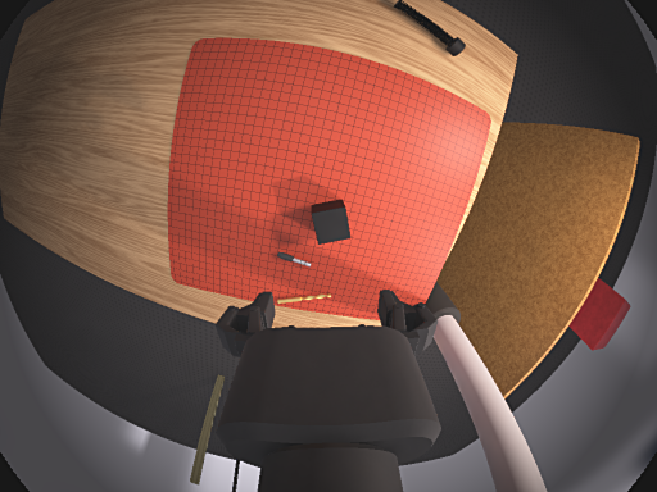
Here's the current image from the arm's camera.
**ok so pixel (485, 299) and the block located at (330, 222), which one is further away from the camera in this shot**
It would be pixel (485, 299).

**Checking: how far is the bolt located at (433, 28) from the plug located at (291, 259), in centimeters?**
My estimate is 41.6 centimeters.

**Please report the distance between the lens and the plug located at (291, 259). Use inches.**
That's 14.4 inches.

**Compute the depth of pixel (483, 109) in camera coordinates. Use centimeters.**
About 29.1 centimeters from the camera.

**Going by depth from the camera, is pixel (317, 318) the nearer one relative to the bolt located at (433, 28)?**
Nope

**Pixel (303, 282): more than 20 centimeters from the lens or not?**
Yep

